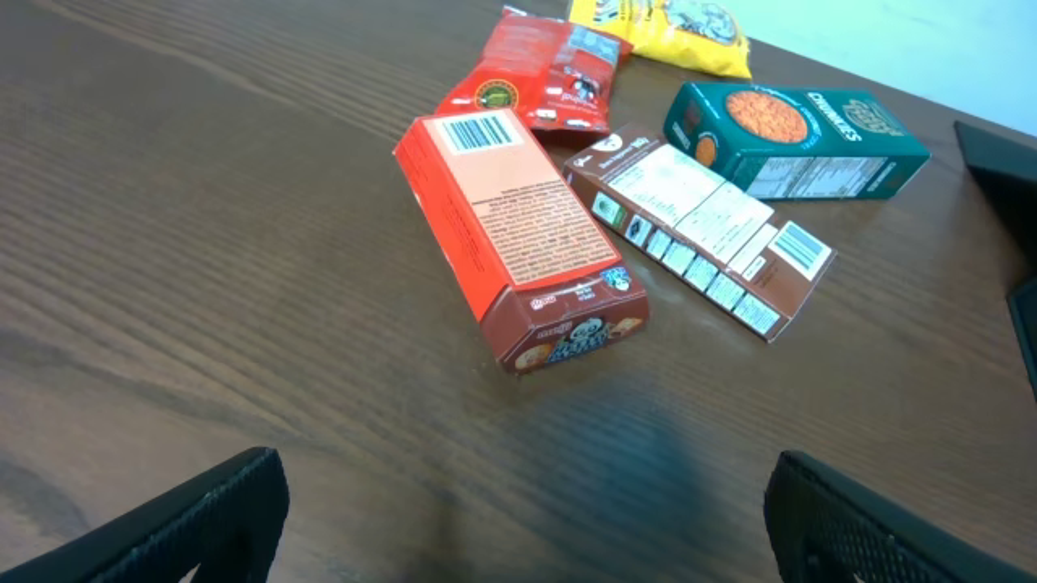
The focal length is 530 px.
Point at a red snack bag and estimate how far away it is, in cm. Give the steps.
Position in the image: (541, 73)
Opposite edges: (478, 61), (609, 96)
Apparent size = √((609 - 478)² + (96 - 61)²) = 136 px
True size ≈ 9.2 cm
Depth = focal length · true size / apparent size = 530 · 9.2 / 136 = 35.9 cm
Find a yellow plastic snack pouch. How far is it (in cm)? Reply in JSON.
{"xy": [682, 33], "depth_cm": 43.3}
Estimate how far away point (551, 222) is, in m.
0.246
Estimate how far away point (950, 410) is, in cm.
27.4
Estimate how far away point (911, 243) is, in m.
0.360
